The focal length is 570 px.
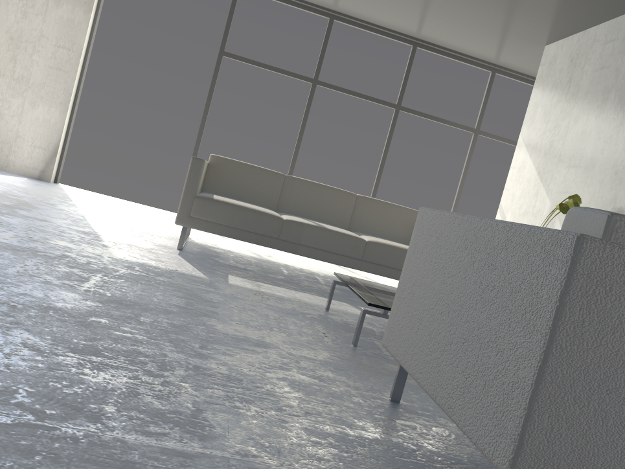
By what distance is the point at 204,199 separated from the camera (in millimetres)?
3593

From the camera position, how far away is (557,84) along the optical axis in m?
5.03

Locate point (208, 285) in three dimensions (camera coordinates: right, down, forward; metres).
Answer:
(-0.49, 0.25, 2.74)

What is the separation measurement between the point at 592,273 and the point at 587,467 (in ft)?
1.11

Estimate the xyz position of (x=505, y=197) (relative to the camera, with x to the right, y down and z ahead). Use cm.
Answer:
(183, -35, 545)

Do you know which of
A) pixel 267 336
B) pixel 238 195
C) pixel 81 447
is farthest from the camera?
pixel 238 195

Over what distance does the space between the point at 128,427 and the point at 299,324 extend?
4.43 ft

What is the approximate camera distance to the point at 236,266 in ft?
11.7

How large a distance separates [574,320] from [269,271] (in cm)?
287

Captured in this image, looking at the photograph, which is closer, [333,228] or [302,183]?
[333,228]

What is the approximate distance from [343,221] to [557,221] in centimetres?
171

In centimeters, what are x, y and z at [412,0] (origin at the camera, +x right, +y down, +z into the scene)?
(91, -212, 520)

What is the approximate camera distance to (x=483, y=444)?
107 cm

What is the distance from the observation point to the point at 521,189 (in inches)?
205

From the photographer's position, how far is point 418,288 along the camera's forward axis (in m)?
1.57

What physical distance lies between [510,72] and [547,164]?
201cm

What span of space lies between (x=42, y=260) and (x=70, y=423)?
1438 millimetres

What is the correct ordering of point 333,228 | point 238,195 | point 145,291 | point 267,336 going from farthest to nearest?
point 238,195 → point 333,228 → point 145,291 → point 267,336

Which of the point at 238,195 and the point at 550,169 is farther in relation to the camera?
the point at 550,169

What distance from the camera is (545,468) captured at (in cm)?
98

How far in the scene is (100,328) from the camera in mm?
1698

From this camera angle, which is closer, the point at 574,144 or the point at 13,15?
the point at 574,144

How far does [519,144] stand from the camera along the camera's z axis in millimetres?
5443
